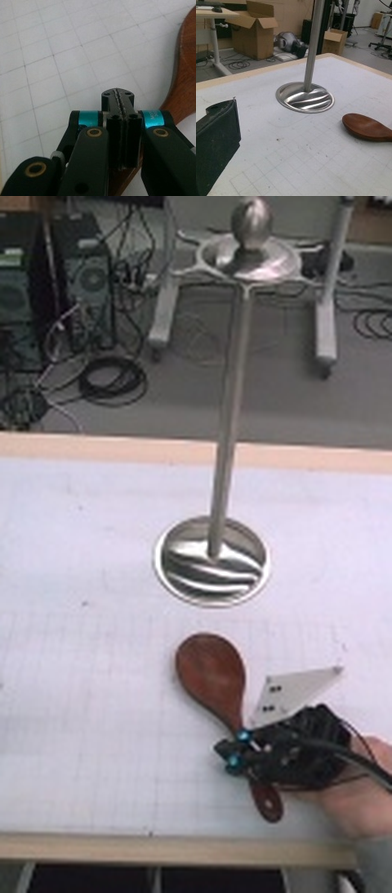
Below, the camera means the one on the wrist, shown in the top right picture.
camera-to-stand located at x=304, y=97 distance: 437 millimeters
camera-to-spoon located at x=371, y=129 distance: 339 millimeters
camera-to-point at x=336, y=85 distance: 534 millimeters
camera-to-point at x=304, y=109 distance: 398 millimeters
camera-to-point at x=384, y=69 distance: 2623 millimeters
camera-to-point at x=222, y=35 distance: 2444 millimeters
